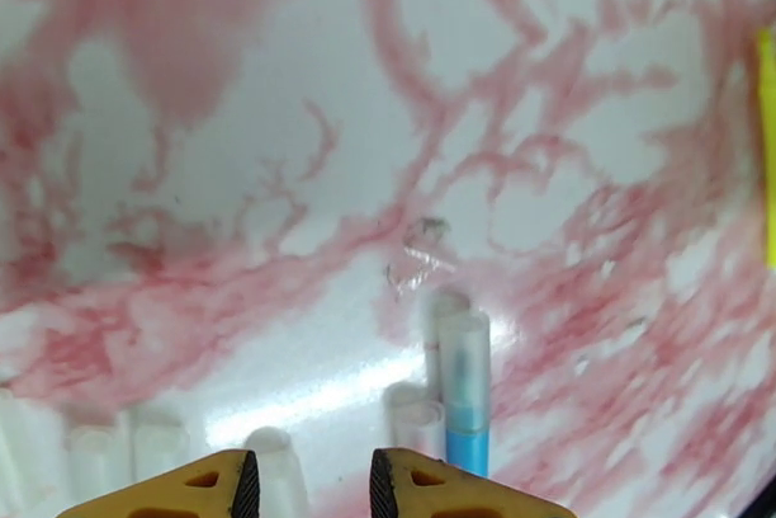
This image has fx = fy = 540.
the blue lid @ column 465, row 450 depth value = 148 millimeters.
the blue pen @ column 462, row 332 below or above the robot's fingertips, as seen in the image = Above.
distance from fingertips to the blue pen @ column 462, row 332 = 71 millimeters.
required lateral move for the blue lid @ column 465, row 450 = Right.
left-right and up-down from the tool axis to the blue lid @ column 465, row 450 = 44 millimeters to the right / 49 millimeters down.
